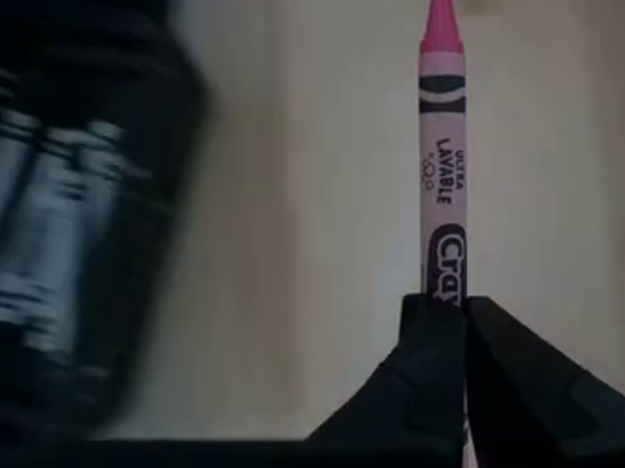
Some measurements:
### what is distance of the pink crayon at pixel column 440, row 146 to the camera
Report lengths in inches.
4.0

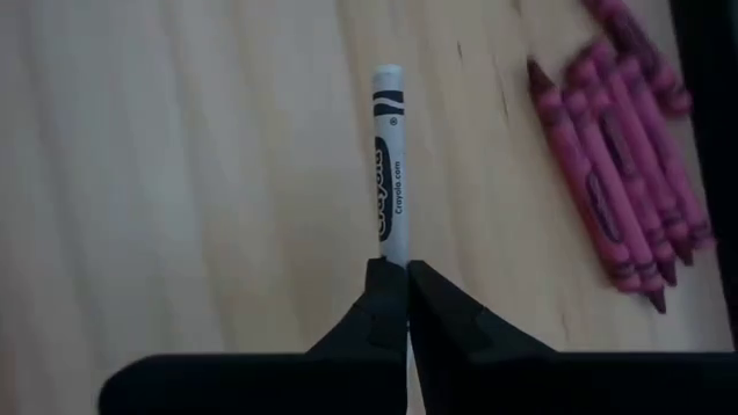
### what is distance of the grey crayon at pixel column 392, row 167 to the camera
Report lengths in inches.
3.9

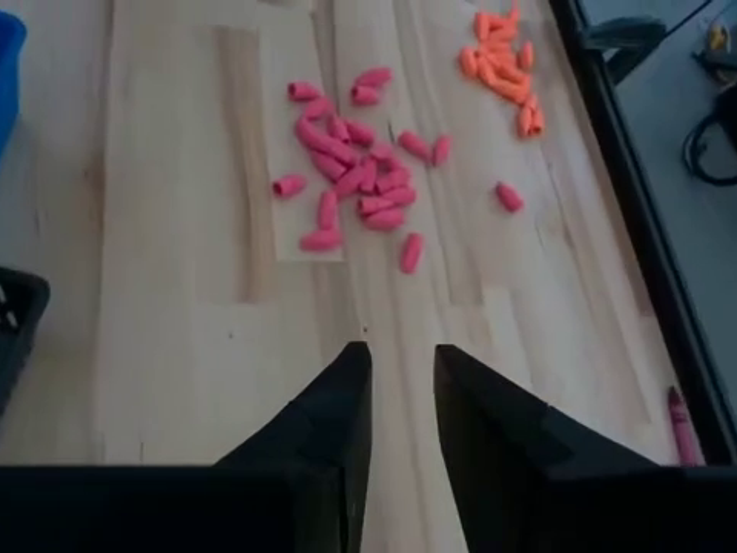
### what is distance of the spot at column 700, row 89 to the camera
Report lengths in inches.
89.0

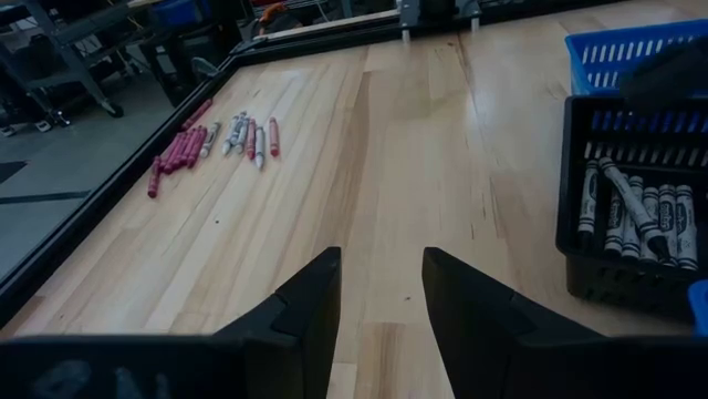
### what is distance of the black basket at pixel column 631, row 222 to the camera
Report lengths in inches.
8.7

